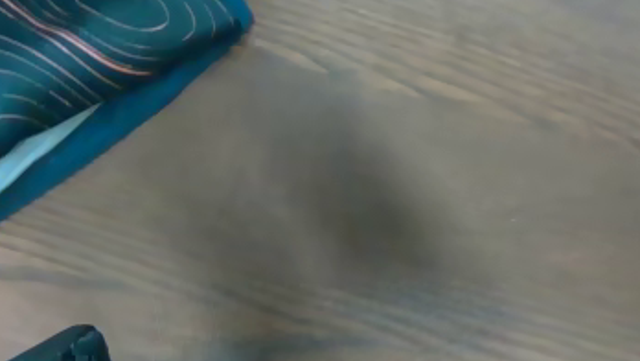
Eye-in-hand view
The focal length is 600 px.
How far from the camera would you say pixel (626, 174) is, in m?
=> Pixel (626, 174) sits 0.426 metres from the camera.
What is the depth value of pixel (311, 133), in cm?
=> Relative to the camera, pixel (311, 133) sits at a depth of 41.6 centimetres.
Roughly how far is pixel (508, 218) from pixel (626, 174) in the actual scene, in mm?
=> The direct distance between pixel (508, 218) and pixel (626, 174) works out to 109 millimetres.
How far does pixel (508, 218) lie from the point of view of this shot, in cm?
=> From where the picture was taken, pixel (508, 218) is about 40.0 centimetres away.
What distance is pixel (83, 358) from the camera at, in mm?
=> The z-distance from the camera to pixel (83, 358) is 94 millimetres.
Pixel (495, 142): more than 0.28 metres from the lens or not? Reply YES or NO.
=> YES
